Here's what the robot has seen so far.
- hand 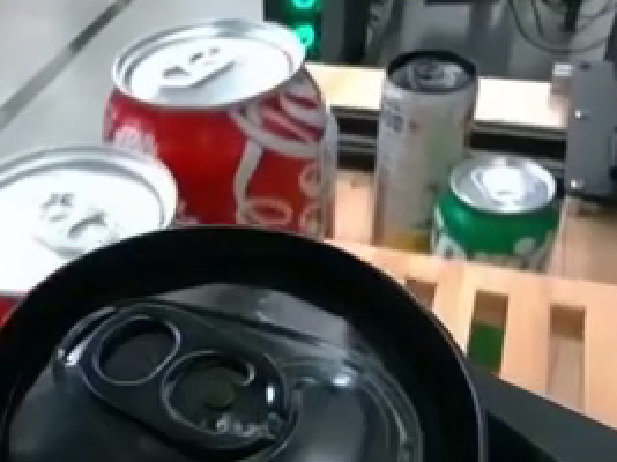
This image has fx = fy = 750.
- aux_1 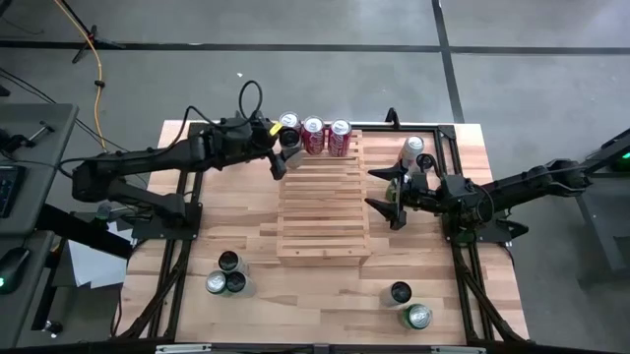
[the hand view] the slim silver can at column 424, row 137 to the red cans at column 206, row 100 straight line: 31.7 cm
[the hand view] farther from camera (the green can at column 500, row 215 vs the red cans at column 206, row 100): the green can
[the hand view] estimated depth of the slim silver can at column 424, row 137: 49.1 cm
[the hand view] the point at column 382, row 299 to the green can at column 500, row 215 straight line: 35.3 cm
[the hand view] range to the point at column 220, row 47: 21.3 cm
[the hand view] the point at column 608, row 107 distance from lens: 70.4 cm
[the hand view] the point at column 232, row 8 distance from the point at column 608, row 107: 252.8 cm
